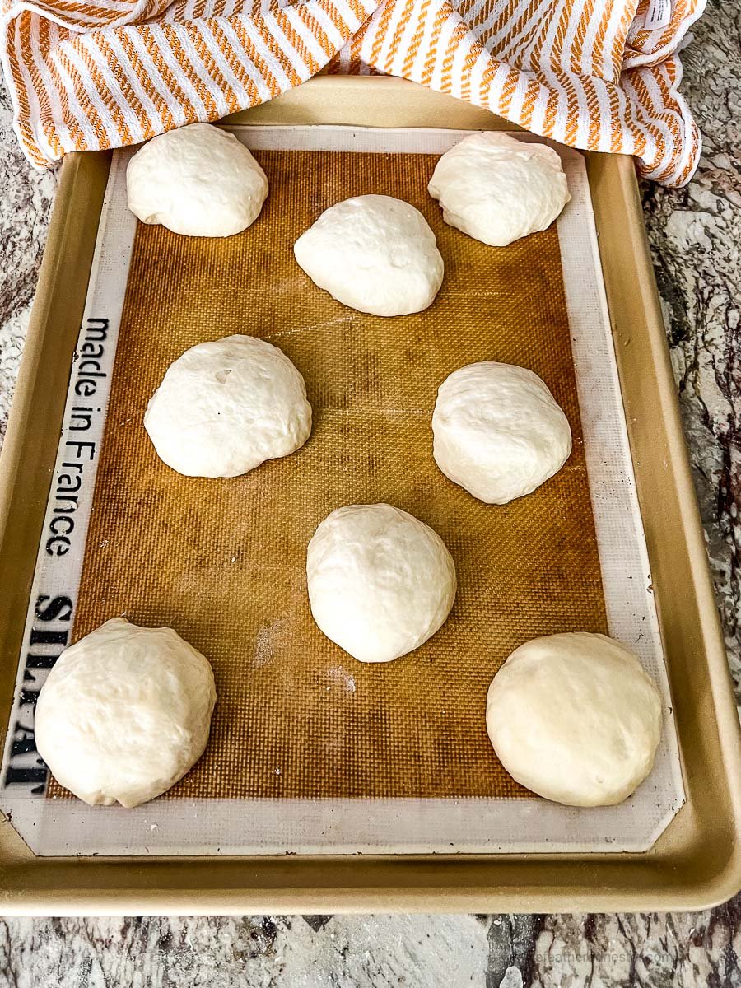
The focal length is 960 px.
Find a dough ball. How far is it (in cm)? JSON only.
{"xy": [125, 712], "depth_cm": 42.3}
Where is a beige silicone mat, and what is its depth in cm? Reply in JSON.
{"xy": [341, 463], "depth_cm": 50.3}
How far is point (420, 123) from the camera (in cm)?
58.2
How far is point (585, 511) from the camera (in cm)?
49.2
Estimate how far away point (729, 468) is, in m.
0.512
